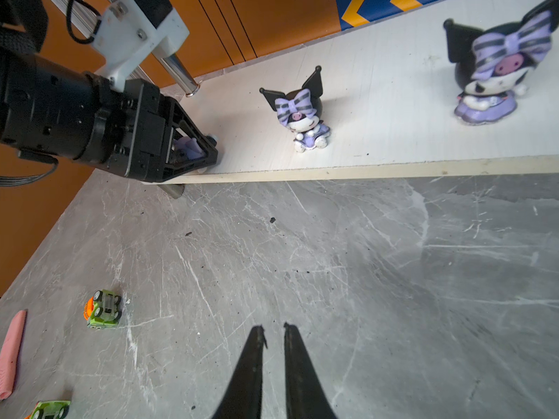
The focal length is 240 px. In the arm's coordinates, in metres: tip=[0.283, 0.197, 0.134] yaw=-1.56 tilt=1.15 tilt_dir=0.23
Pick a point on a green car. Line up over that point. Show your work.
Green car: pixel (102, 313)
Spot straight below the gripper: (339, 359)
Offset right in the picture ≈ -0.282 m
Offset up in the picture ≈ 0.055 m
Picture right, in the arm's axes = (cos(yaw), sin(yaw)) = (cos(-1.56), sin(-1.56)) = (0.011, -1.000)
Picture up, in the arm's axes = (-sin(yaw), cos(yaw)) = (1.000, 0.011)
Move = offset right * picture right + offset up * picture up = -0.282 * (0.011, -1.000) + 0.055 * (1.000, 0.011) = (0.052, 0.283) m
Goal = tip + move = (0.283, 0.197) + (0.052, 0.283) = (0.335, 0.480) m
Length of the move = sqrt(0.052^2 + 0.283^2) = 0.288 m
Lined up already (within 0.02 m)? 0.288 >= 0.02, so no
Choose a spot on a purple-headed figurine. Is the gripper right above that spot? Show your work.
Purple-headed figurine: pixel (495, 56)
Spot straight below the gripper: (339, 359)
Offset right in the picture ≈ 0.126 m
Offset up in the picture ≈ 0.113 m
Picture right, in the arm's axes = (cos(yaw), sin(yaw)) = (cos(-1.56), sin(-1.56)) = (0.011, -1.000)
Picture up, in the arm's axes = (-sin(yaw), cos(yaw)) = (1.000, 0.011)
Move = offset right * picture right + offset up * picture up = 0.126 * (0.011, -1.000) + 0.113 * (1.000, 0.011) = (0.114, -0.125) m
Goal = tip + move = (0.283, 0.197) + (0.114, -0.125) = (0.397, 0.072) m
Length of the move = sqrt(0.114^2 + (-0.125)^2) = 0.169 m
Lined up (within 0.02 m)? 0.169 >= 0.02, so no
